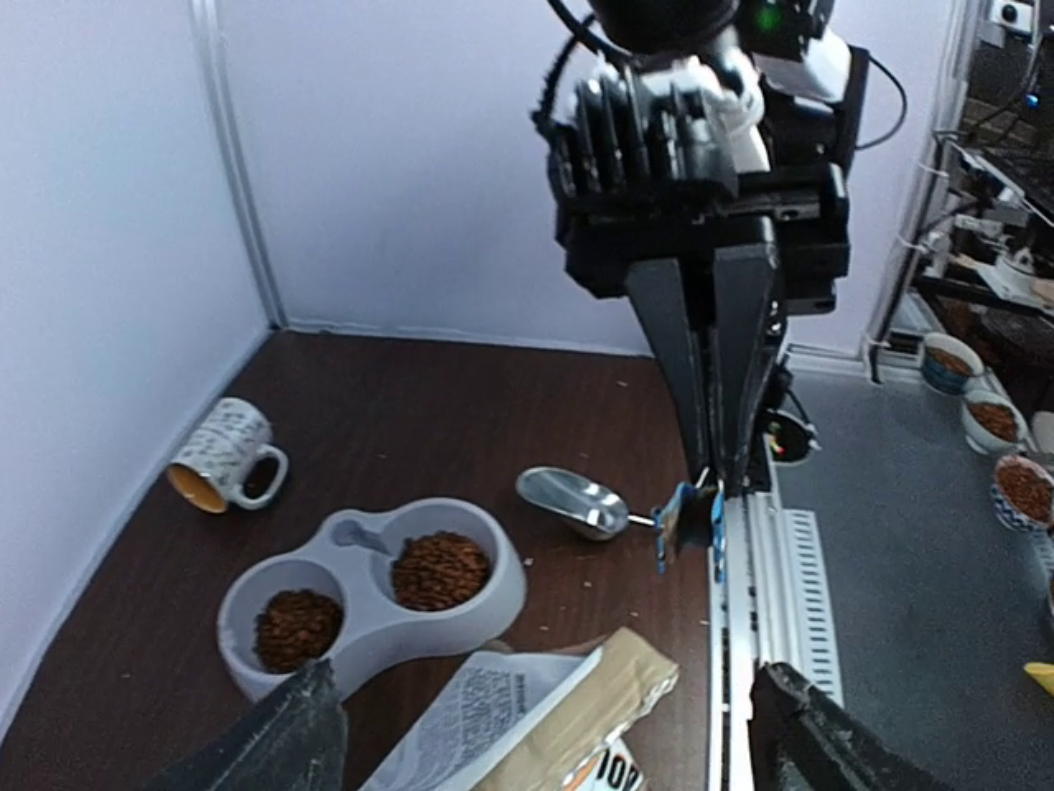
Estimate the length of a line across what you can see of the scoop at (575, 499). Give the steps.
Real span ≈ 11.4 cm
Opposite edges: (527, 469), (623, 530)
Span in the image = sqrt((623 - 527)^2 + (530 - 469)^2) = 114 px
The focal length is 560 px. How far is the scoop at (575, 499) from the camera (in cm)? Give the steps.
Distance = focal length * real span / span in the image = 560 * 11.4 / 114 = 56.0 cm
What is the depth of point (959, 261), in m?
1.057
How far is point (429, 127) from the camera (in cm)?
68.2
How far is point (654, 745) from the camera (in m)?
0.400
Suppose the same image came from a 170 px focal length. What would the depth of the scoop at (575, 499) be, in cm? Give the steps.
Distance = focal length * real span / span in the image = 170 * 11.4 / 114 = 17.0 cm
